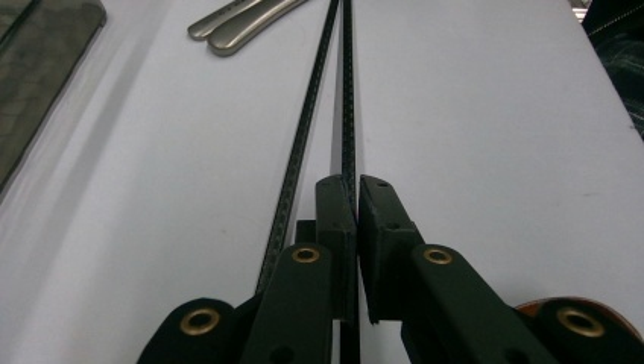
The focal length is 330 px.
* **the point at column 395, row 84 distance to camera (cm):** 15.9
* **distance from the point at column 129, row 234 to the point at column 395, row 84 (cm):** 13.2
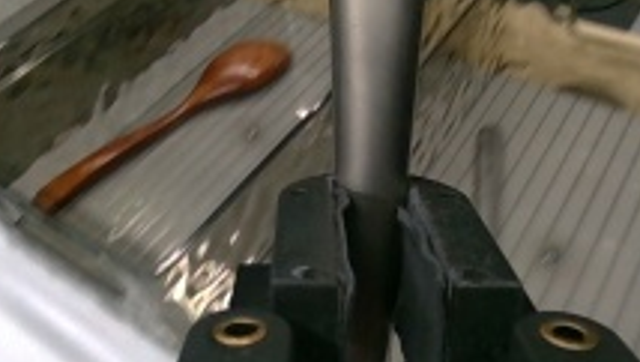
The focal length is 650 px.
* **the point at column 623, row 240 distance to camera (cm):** 30.3
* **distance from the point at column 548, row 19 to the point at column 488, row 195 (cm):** 11.0
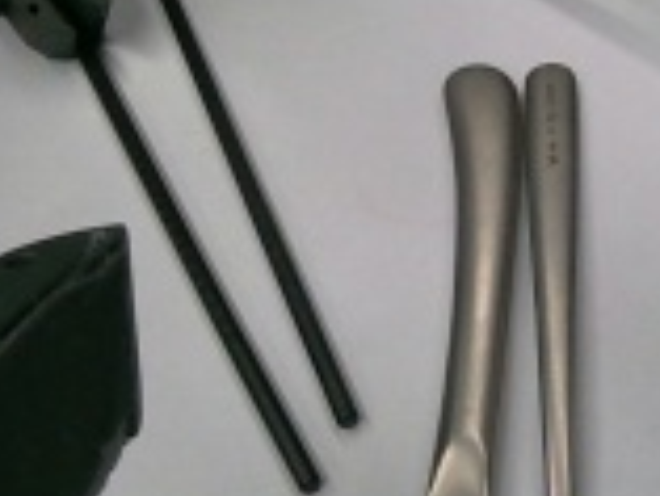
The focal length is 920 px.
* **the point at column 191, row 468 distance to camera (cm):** 18.1
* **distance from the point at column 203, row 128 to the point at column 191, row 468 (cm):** 9.7
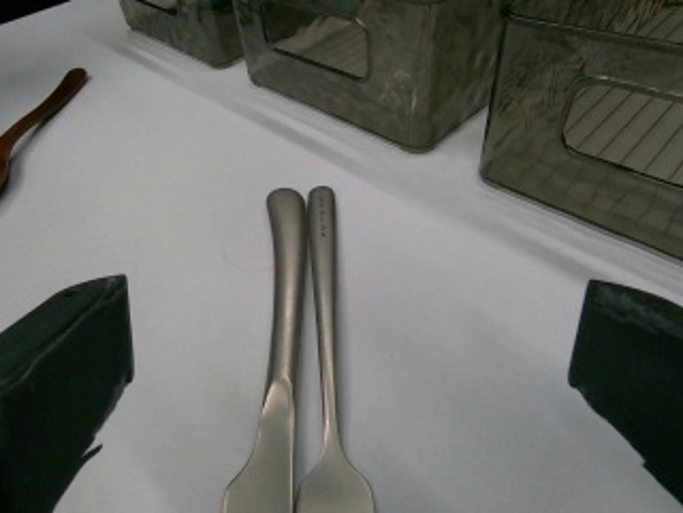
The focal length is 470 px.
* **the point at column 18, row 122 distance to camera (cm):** 29.1
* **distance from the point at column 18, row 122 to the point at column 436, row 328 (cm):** 30.0
